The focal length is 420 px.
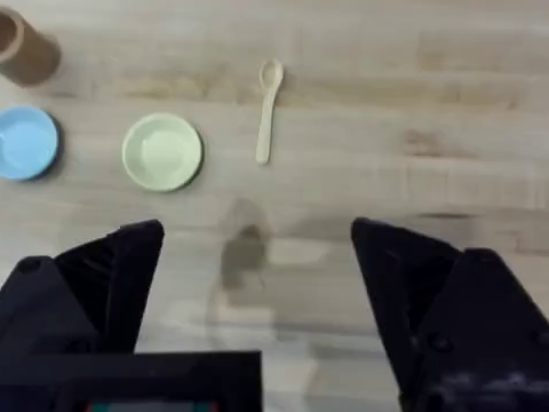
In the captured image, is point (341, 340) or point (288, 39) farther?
point (288, 39)

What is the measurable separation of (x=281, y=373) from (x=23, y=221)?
0.984 ft

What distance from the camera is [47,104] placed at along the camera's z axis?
42.6 cm

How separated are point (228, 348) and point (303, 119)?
238 millimetres

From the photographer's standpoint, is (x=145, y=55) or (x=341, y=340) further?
(x=145, y=55)

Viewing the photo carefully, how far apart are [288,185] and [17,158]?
279mm

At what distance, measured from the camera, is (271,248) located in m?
0.412

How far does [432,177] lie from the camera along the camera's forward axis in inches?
16.50

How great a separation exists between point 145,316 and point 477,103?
15.41 inches

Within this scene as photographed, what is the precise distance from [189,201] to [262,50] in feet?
0.572

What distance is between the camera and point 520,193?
0.418 m

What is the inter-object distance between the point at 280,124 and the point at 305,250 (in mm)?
129

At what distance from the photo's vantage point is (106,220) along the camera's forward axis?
414mm

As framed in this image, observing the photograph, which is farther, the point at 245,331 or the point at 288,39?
the point at 288,39

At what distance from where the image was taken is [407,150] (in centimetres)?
42.2

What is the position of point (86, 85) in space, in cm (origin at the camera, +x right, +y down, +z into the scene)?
(-19.8, -12.7, 42.8)

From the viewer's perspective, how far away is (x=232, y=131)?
424 millimetres

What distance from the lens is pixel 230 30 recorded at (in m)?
0.435

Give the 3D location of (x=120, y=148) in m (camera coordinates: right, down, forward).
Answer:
(-0.158, -0.059, 0.421)

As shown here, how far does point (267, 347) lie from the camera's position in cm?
40.4

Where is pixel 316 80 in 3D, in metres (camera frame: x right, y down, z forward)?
(0.042, -0.129, 0.430)
